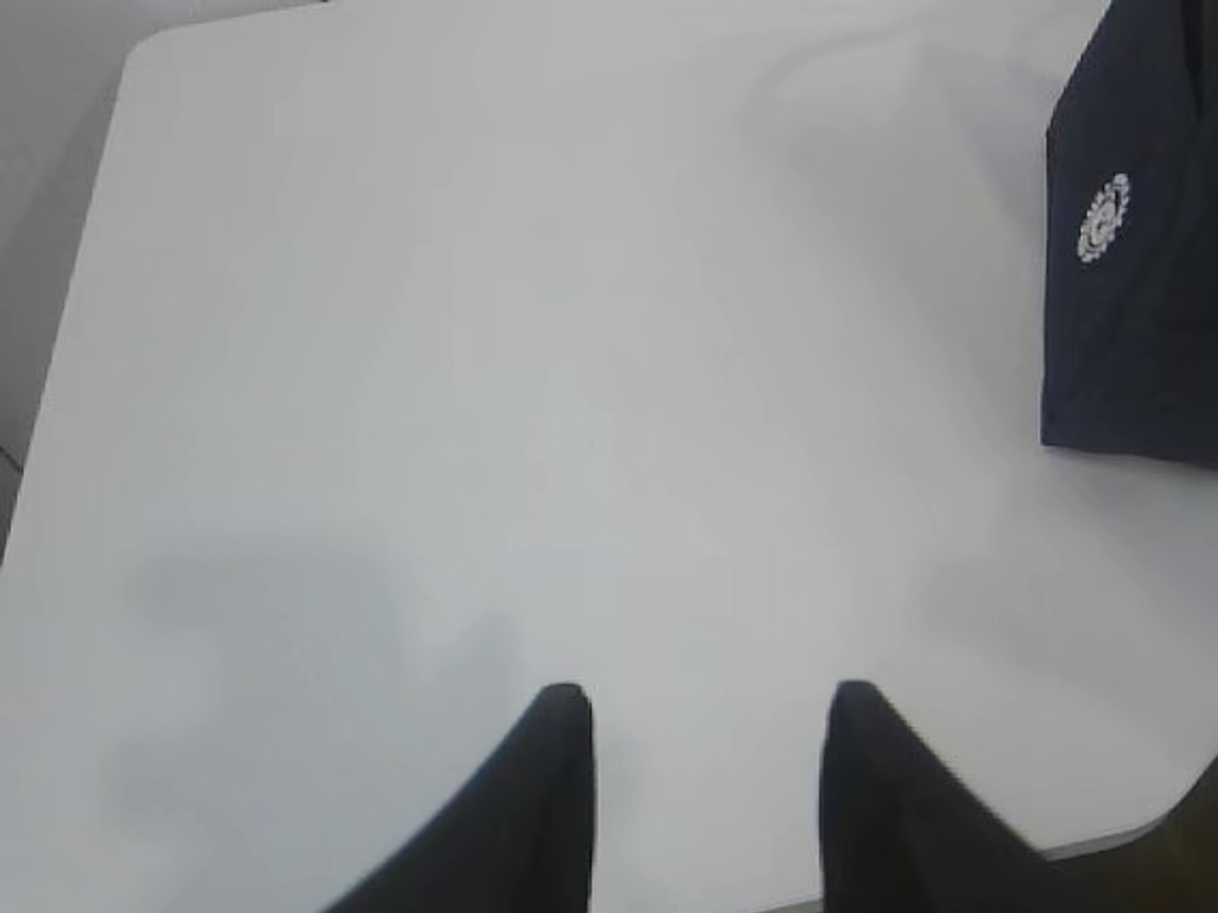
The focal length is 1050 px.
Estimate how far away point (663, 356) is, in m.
0.47
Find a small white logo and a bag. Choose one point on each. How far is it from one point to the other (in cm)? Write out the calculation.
Small white logo: at (1103, 223), depth: about 39.2 cm
Bag: at (1208, 305), depth: about 34.0 cm
Offset across the image: about 4.1 cm
Depth offset = 39.2 - 34.0 = 5.2 cm
Straight-line distance = sqrt(offset across the image^2 + depth offset^2) = sqrt(4.1^2 + 5.2^2) = 6.6 cm
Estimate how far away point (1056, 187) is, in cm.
48.5
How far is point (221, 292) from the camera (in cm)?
52.5
